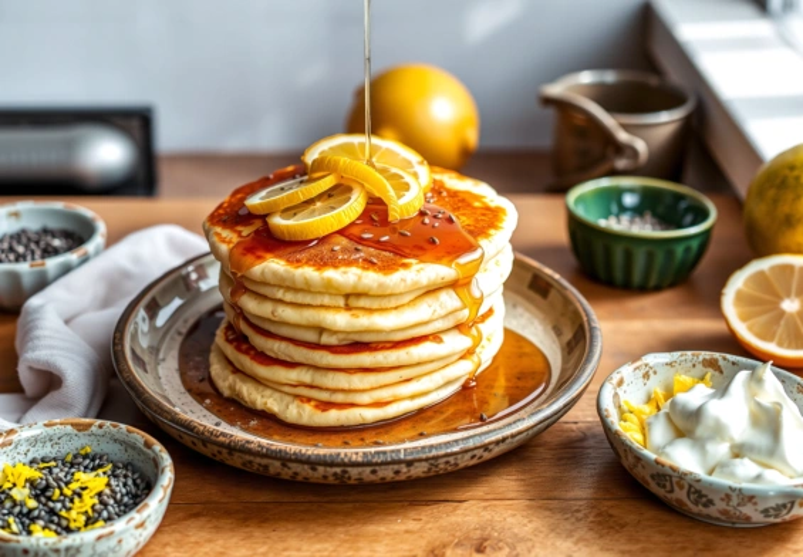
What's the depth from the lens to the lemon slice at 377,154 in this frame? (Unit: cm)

72.5 cm.

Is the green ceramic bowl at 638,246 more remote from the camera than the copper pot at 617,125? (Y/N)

N.

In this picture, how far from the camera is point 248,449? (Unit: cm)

61.4 cm.

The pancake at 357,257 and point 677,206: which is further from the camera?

Point 677,206.

